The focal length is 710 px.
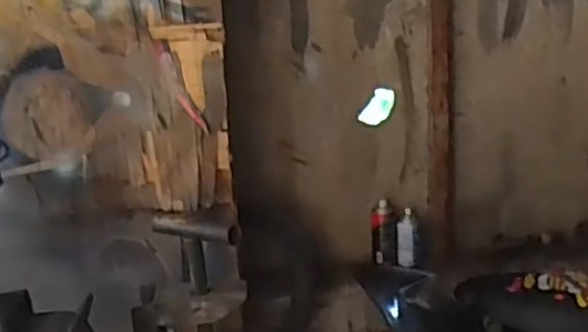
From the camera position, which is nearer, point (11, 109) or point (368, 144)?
point (11, 109)

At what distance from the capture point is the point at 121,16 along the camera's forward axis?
1.498 m

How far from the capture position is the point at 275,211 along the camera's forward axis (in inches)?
72.25

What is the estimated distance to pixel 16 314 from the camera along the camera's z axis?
126.7 cm

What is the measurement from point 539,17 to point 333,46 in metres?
0.579

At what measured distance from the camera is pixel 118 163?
5.106 feet

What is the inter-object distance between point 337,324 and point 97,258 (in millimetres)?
681

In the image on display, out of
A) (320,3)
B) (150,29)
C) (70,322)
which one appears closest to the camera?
(70,322)

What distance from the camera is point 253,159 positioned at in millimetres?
1801

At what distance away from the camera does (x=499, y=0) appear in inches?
73.53

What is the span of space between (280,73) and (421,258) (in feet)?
2.148

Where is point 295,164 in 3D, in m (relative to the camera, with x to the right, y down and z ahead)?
(0.005, -0.003, 1.836)

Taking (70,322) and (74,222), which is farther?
(74,222)

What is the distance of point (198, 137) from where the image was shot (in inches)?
60.22

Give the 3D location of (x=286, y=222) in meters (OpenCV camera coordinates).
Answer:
(-0.018, 0.148, 1.853)

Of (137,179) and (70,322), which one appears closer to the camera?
(70,322)

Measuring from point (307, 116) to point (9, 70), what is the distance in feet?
2.346

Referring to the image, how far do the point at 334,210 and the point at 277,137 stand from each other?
10.08 inches

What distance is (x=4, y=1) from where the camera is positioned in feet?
4.817

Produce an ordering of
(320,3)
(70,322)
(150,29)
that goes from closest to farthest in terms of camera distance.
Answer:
(70,322), (150,29), (320,3)

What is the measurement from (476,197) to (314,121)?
1.754 ft

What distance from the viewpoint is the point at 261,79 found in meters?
1.767

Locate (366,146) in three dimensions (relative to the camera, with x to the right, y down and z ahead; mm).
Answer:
(195, -54, 1885)
